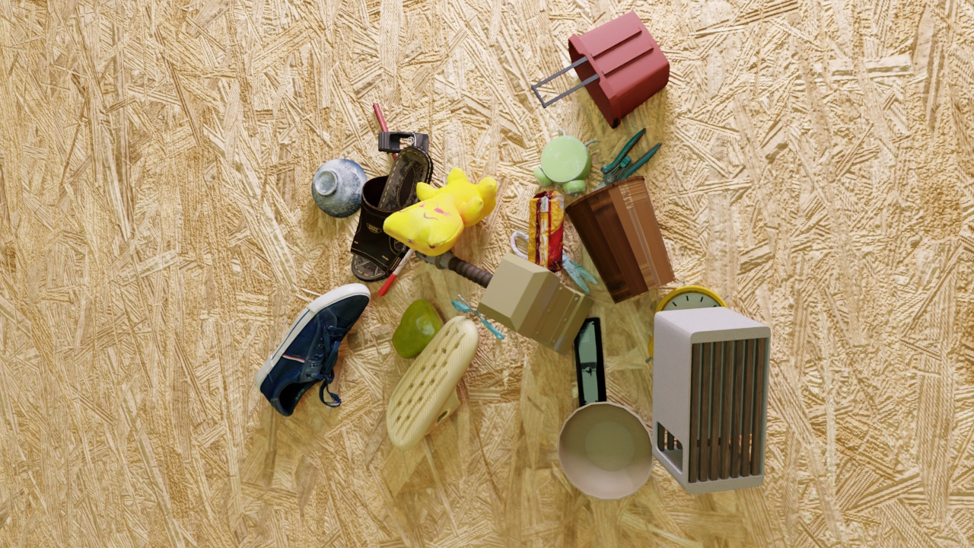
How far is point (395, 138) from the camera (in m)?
1.248
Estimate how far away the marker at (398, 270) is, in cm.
125.2
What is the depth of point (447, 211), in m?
1.129
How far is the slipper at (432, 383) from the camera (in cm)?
120.0
